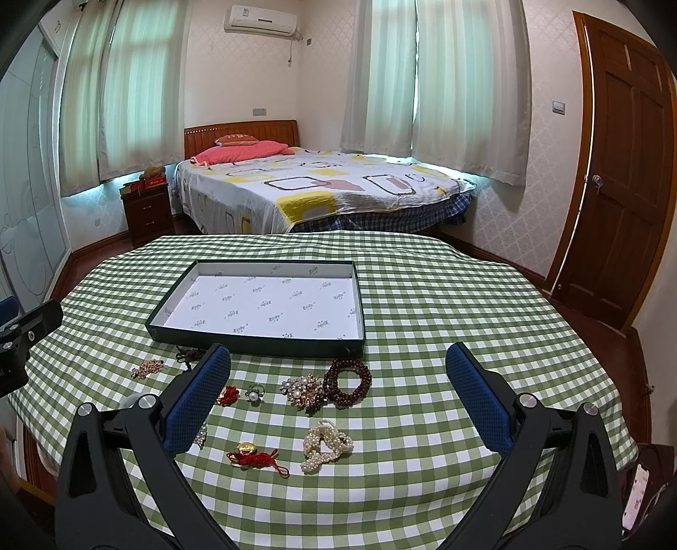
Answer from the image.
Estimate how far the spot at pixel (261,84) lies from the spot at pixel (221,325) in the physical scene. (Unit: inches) 119.2 in
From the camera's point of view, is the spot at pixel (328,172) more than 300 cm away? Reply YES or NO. NO
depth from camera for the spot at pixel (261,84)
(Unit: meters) 2.307 m
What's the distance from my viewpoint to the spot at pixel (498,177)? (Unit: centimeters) 137.1 cm
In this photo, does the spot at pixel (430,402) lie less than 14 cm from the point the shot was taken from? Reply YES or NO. NO
